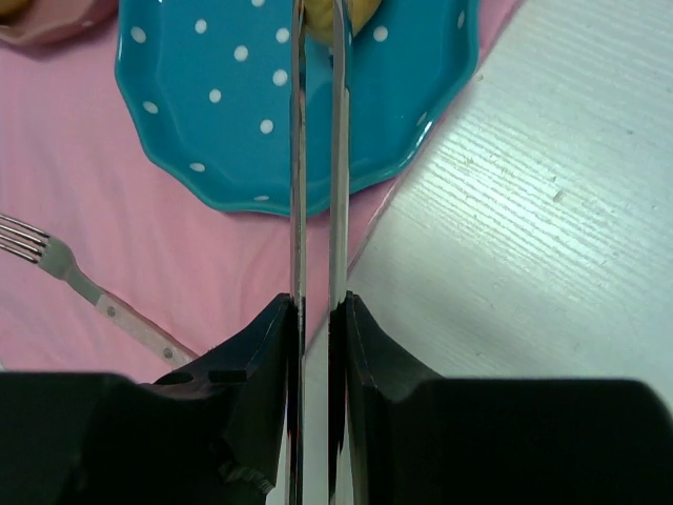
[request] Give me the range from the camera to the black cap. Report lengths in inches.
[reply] No black cap in view
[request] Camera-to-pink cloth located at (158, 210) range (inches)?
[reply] 9.7
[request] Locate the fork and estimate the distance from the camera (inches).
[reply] (58, 263), 10.6 inches
